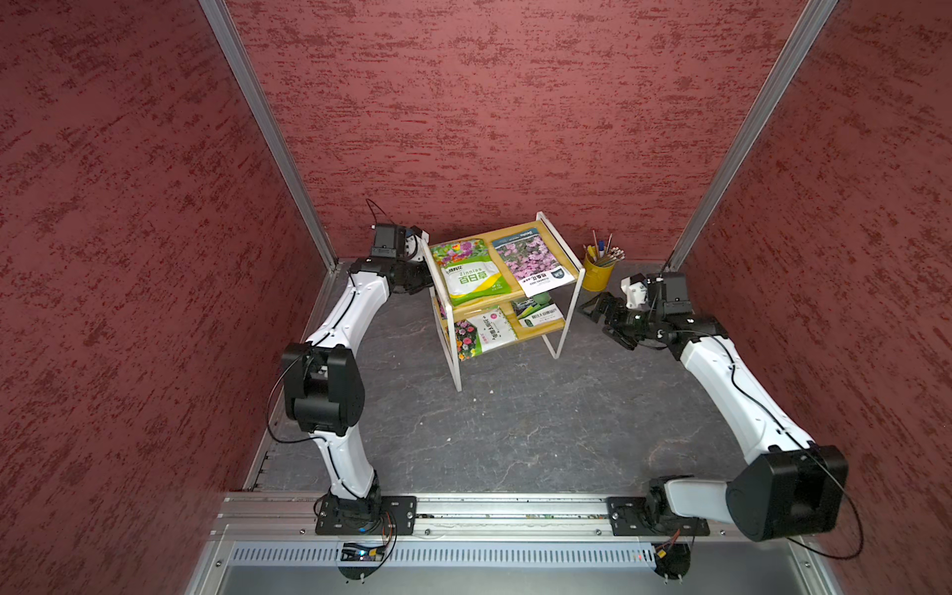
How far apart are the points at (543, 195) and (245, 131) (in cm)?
76.9
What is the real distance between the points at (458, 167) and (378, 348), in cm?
55.3
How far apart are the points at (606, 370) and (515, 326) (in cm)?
31.3
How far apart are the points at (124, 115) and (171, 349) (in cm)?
38.4
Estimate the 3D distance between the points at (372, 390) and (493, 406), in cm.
31.8
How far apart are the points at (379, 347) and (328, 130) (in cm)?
58.5
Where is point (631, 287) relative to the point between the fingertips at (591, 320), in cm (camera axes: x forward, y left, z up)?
-5.6, -7.0, 7.4
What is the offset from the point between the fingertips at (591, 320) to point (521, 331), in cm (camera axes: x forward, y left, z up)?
3.8, 15.5, -3.0
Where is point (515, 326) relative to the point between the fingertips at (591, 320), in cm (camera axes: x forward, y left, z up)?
4.4, 16.9, -1.9
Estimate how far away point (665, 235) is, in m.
1.19
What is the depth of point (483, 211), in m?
1.11
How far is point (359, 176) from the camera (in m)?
1.02
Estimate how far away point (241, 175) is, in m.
0.82
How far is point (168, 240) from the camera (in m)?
0.63
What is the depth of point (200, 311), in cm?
70.3
